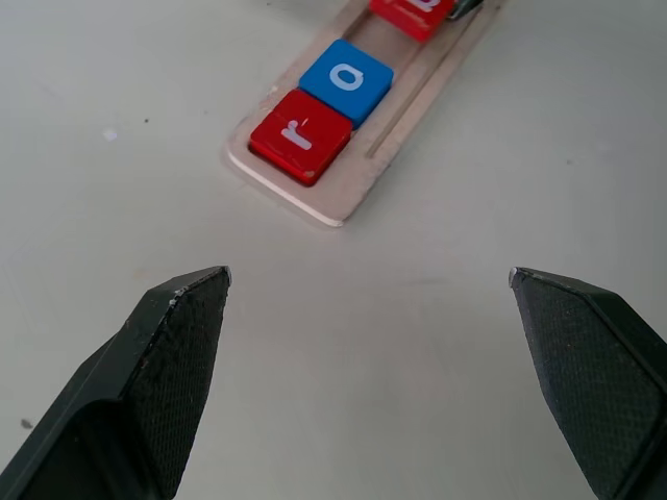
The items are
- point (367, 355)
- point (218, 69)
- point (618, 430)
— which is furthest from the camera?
point (218, 69)

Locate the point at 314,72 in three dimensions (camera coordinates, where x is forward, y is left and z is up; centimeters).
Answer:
(16.9, 0.8, 7.4)

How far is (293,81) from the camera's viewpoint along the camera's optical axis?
0.173 m

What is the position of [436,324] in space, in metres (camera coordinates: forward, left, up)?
(0.147, -0.037, -0.026)

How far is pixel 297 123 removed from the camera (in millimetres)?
161

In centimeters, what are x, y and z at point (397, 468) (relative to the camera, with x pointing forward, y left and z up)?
(12.6, -2.0, -6.7)

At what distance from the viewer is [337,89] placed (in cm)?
16.8

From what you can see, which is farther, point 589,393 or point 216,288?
point 216,288

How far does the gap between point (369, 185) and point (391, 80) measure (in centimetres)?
5.1

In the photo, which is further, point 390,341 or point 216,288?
point 390,341

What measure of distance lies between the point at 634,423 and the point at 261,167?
0.136 m

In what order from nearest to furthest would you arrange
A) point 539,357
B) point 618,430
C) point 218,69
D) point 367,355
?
point 618,430, point 539,357, point 367,355, point 218,69

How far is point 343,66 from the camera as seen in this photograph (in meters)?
0.172

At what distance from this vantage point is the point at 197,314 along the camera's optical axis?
80 millimetres

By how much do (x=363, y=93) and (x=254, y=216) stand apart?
0.068 metres

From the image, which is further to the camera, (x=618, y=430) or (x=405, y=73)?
(x=405, y=73)

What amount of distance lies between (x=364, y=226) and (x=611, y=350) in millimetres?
103

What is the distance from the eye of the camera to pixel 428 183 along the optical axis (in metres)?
0.167

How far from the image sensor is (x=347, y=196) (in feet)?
0.522

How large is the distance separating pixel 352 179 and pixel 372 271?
37mm

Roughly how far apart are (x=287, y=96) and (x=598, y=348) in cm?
13.9

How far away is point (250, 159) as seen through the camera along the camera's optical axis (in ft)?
0.524

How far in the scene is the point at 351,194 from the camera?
15.9 cm
